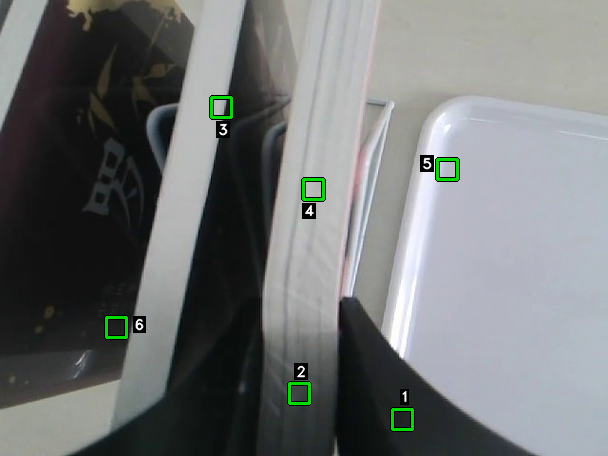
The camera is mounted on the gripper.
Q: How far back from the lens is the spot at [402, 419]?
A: The spot at [402, 419] is at a depth of 2.4 inches.
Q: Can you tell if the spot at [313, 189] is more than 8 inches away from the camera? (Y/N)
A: N
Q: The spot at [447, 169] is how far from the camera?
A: Looking through the camera, the spot at [447, 169] is about 12.2 inches away.
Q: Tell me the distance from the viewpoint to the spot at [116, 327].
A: The z-distance from the camera to the spot at [116, 327] is 7.0 inches.
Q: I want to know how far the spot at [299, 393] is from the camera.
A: From the viewpoint of this photo, the spot at [299, 393] is 3.4 inches away.
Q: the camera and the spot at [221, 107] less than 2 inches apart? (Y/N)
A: N
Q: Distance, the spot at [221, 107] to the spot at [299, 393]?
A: The 3D distance between the spot at [221, 107] and the spot at [299, 393] comes to 2.5 inches.
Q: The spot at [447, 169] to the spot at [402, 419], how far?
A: The spot at [447, 169] and the spot at [402, 419] are 10.5 inches apart.
